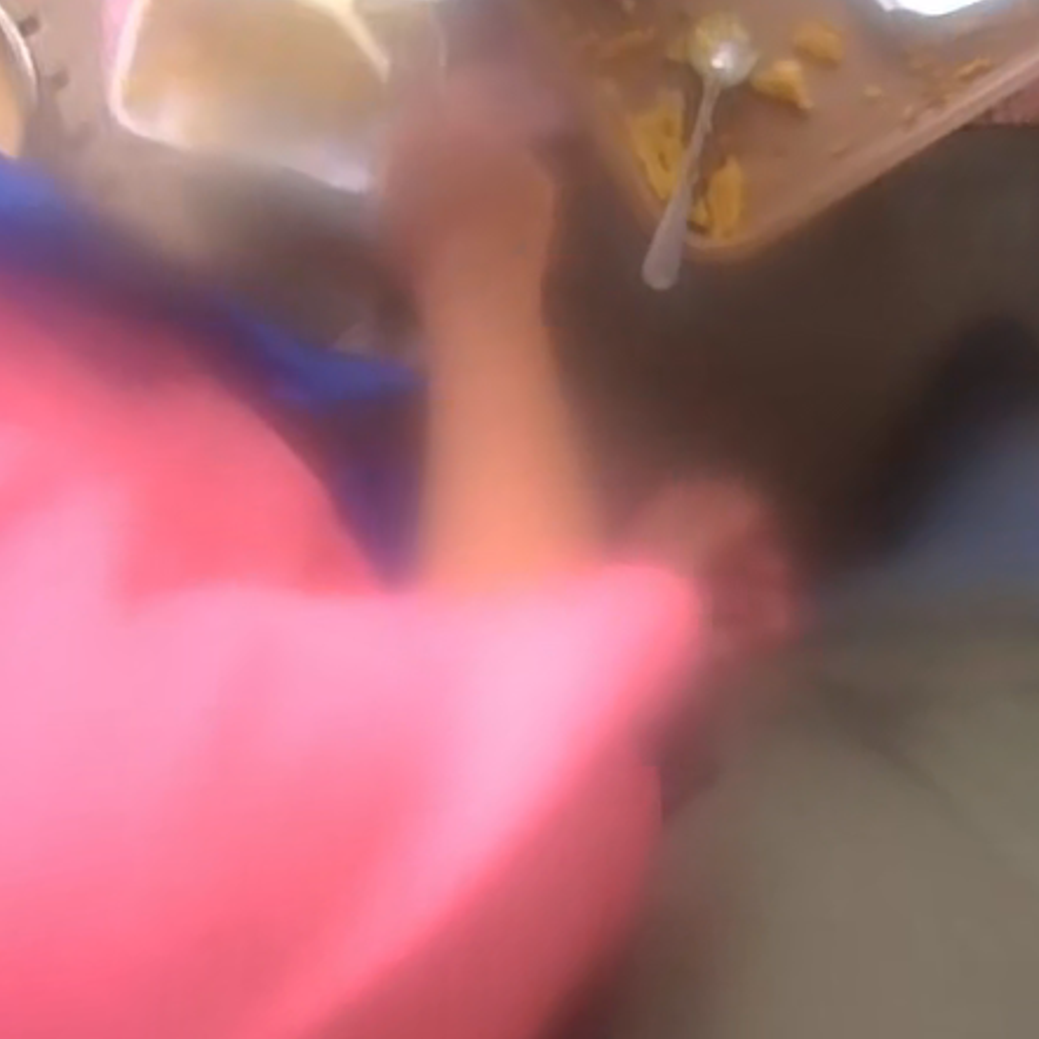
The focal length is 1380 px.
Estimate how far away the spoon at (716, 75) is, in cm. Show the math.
Opposite edges: (727, 21), (668, 289)
Real span parallel to the image plane ~ 15.8 cm
Apparent span = sqrt((727 - 668)**2 + (289 - 21)**2) = 274 px
Depth = focal length * real span / apparent span = 1380 * 15.8 / 274 = 79.6 cm
